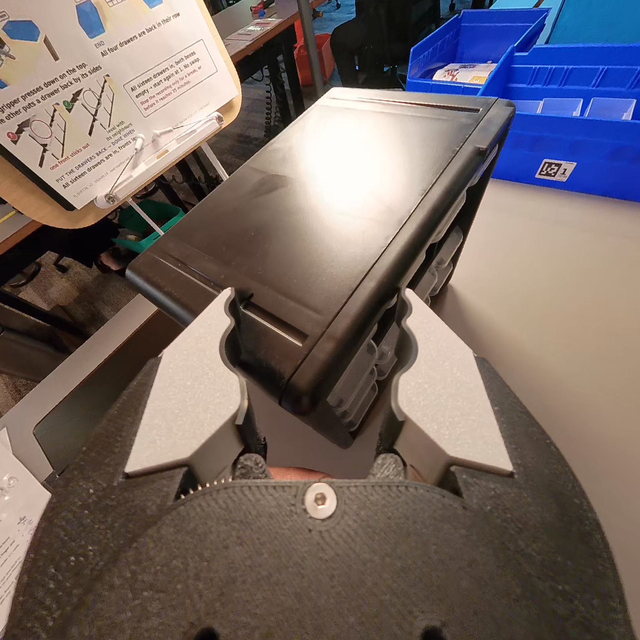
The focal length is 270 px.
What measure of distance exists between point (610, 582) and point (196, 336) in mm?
114

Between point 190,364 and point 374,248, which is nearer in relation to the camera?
point 190,364

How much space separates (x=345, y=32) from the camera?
73.83 inches

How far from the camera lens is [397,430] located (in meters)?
0.072

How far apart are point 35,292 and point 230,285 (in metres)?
2.693

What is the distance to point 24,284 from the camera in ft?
6.540

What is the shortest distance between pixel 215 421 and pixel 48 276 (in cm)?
279.5

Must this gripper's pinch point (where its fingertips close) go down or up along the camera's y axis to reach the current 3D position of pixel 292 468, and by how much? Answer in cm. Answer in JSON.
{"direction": "down", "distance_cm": 18.0}

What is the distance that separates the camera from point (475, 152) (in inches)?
6.75

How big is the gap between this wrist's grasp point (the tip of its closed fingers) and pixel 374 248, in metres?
0.038

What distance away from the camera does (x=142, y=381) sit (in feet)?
0.264

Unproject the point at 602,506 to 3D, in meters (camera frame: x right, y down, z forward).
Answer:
(0.249, 0.164, 0.237)

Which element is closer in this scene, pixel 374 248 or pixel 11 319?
pixel 374 248

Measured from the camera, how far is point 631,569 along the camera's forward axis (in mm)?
216

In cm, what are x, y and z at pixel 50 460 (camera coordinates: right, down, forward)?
(-35.0, 18.3, 34.9)

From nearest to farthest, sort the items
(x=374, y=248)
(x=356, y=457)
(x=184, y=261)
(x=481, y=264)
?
(x=374, y=248)
(x=184, y=261)
(x=356, y=457)
(x=481, y=264)

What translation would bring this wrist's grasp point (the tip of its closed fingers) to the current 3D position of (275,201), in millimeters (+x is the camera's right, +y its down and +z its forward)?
(-30, -65, 30)

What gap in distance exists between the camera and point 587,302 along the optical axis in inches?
12.85

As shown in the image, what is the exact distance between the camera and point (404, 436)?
0.229 ft

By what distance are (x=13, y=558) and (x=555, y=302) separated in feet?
2.279

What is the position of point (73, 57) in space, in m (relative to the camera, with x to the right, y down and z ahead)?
(-0.260, -0.277, 0.283)

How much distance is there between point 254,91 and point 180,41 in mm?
3368

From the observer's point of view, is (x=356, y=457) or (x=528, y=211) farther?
(x=528, y=211)

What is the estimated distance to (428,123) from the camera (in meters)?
0.195

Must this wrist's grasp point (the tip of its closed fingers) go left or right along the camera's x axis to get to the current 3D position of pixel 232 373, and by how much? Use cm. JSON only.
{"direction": "left", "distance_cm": 2.7}

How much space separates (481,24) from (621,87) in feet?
1.641

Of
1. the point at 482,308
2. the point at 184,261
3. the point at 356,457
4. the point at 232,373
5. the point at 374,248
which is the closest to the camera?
the point at 232,373
